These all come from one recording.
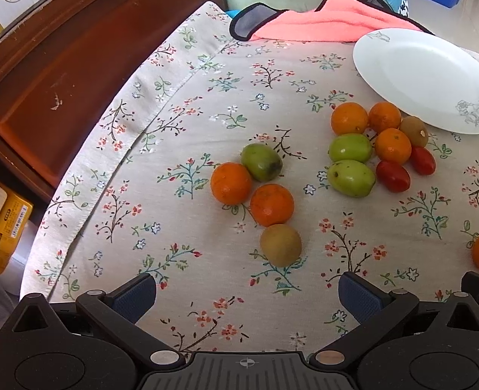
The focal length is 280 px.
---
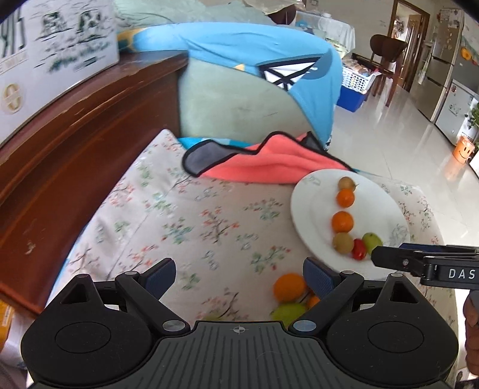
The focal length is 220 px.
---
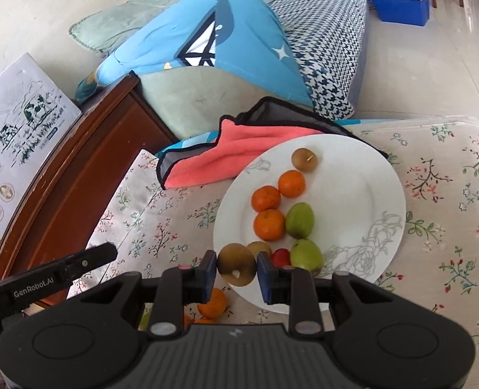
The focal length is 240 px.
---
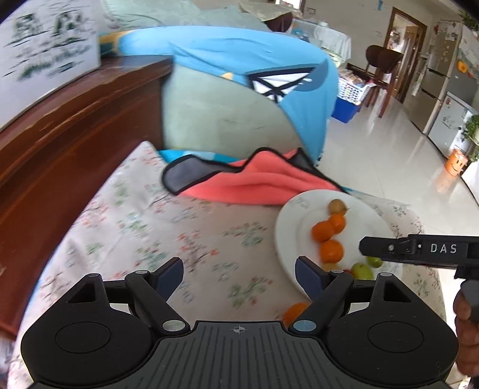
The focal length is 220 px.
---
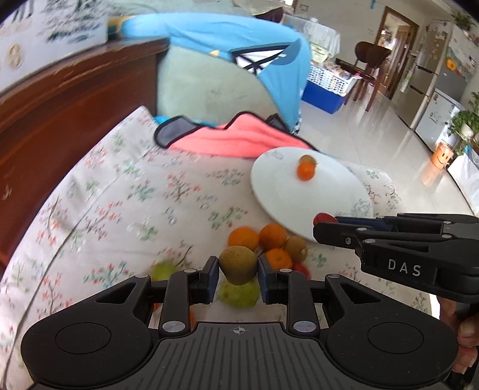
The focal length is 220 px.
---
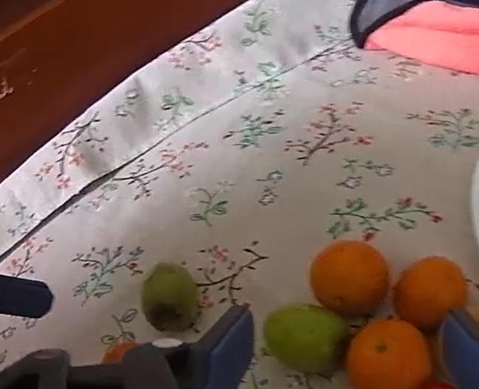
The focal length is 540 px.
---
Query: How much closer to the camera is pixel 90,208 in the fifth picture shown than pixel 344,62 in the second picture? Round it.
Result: 41in.
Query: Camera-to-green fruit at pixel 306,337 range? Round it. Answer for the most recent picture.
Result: Around 8in.
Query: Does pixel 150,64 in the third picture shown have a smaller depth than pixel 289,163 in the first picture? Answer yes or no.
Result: No.
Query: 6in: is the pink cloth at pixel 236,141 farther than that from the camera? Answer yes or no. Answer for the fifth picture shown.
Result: Yes.
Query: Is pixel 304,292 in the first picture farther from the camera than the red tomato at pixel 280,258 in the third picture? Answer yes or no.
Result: No.
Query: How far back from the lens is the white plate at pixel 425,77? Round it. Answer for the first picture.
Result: Around 10in.
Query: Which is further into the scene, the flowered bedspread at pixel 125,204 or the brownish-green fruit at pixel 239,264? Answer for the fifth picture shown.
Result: The flowered bedspread.
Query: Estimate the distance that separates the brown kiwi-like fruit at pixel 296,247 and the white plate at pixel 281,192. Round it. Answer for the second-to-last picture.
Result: Around 4in.
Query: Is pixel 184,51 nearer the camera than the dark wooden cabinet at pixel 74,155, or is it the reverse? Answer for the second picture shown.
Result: The dark wooden cabinet at pixel 74,155.
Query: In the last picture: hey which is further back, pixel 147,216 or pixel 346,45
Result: Pixel 346,45.
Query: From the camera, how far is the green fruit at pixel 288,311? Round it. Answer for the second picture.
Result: Around 8in.
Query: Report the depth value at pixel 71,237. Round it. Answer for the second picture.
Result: Around 8in.
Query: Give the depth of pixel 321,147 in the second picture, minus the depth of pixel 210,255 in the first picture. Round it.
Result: 8in.
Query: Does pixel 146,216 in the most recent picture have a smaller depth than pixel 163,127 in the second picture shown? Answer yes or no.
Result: Yes.
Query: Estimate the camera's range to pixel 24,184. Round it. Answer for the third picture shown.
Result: Around 12in.
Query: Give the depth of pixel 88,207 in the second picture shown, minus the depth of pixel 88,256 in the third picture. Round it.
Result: 3in.
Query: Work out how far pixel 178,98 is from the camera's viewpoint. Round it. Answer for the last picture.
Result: Around 16in.
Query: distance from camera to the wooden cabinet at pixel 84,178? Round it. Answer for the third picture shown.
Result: Around 15in.
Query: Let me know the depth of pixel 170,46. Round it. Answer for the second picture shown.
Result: Around 13in.
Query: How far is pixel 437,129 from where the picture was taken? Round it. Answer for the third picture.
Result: Around 9in.
